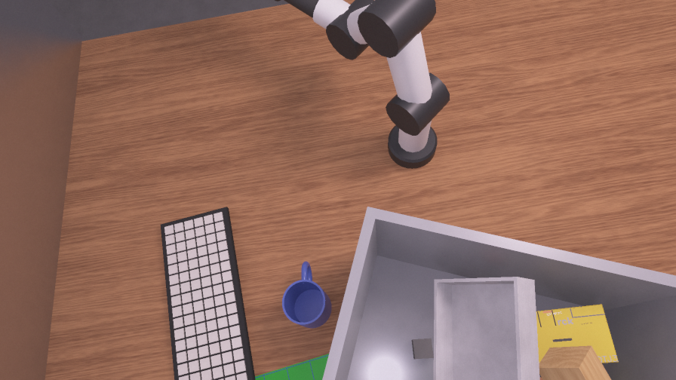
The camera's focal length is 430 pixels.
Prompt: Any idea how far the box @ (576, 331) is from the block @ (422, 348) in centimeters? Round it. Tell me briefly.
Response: Just about 22 cm.

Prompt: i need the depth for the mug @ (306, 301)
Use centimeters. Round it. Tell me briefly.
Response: Roughly 74 cm from the viewpoint.

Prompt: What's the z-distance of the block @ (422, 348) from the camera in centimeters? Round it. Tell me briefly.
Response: Estimated at 67 cm.

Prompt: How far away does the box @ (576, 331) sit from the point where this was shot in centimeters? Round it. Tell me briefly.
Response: It's about 55 cm away.

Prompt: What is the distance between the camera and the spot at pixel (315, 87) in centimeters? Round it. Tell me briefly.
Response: I'd say 91 cm.

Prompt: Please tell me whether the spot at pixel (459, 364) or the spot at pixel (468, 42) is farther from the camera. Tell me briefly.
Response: That would be the spot at pixel (468, 42).

